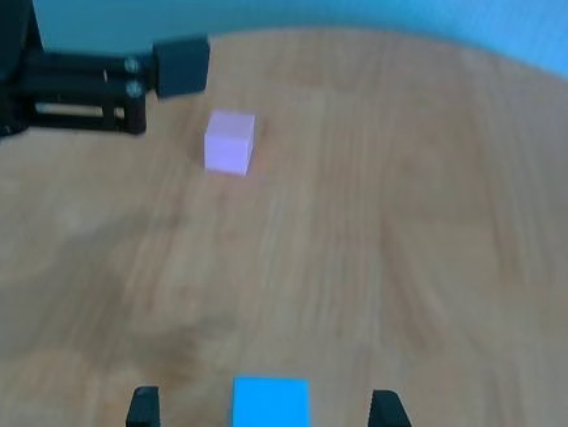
Can the hand, opened 0.02m, get around the pink cube at x=230, y=131? True or false?
False
Of the two, the block at x=271, y=406 and the pink cube at x=230, y=131, which is closest to the camera? Reply in plain English.
Looks like the block.
